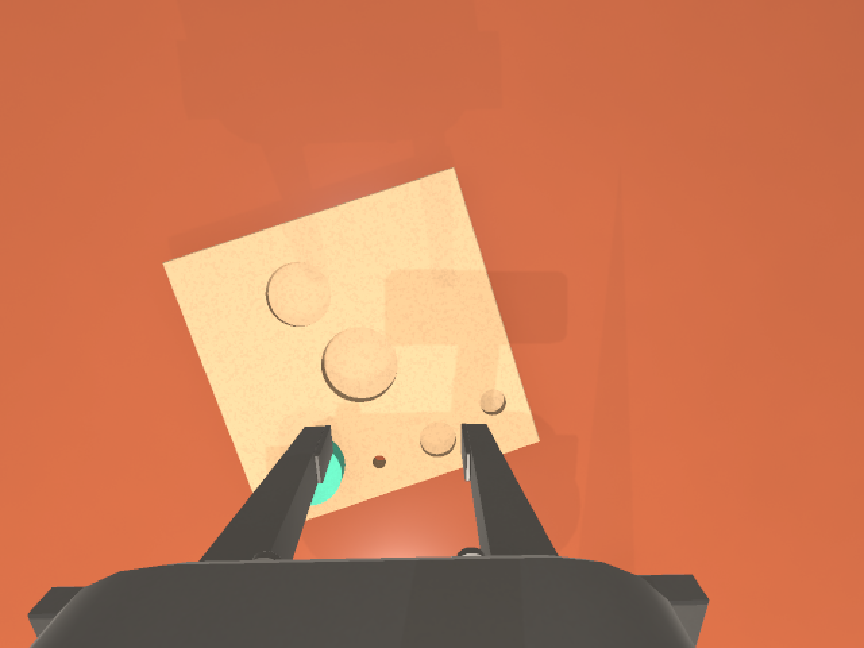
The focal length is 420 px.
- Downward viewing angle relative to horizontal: 84 deg
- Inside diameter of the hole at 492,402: 1.1 centimetres
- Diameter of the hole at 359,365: 3.1 centimetres
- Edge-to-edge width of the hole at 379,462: 0.6 centimetres
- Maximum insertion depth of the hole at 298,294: 0.3 centimetres
